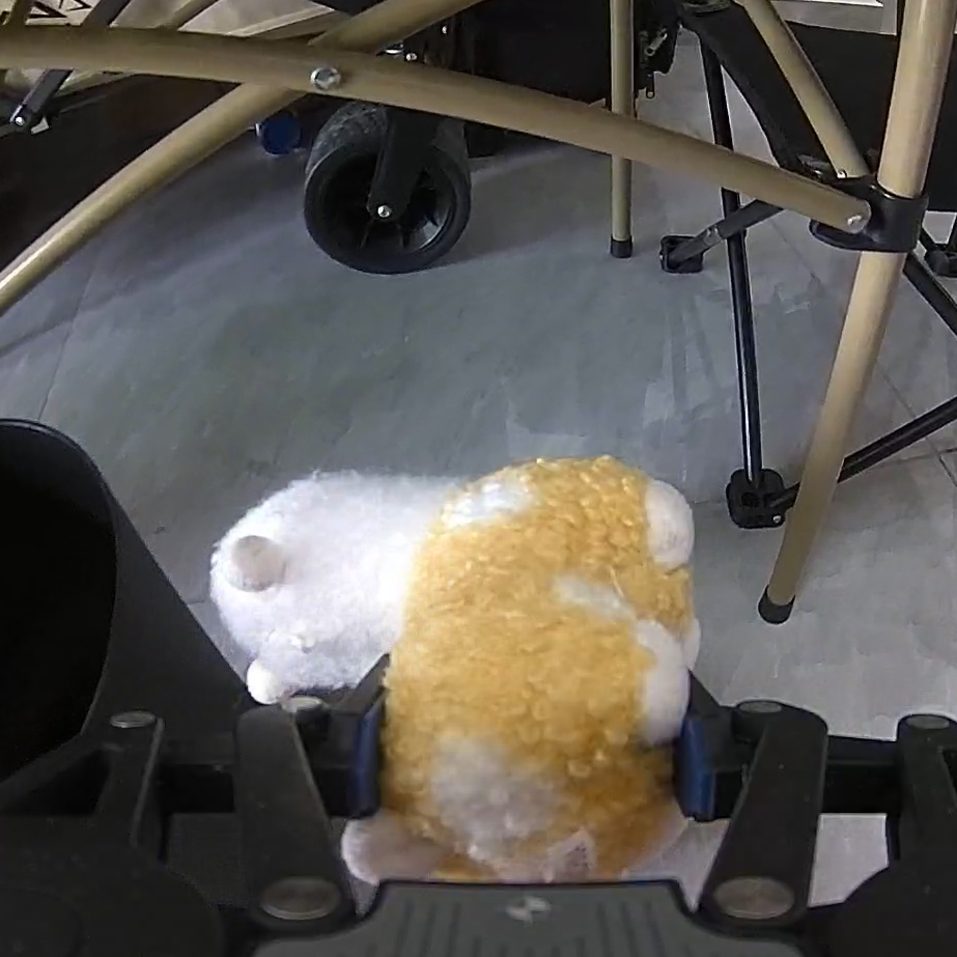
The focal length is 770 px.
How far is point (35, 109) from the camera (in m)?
0.57
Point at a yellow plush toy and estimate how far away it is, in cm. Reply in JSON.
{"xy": [537, 684], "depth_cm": 10.4}
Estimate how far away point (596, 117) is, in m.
0.22
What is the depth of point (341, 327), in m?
0.72
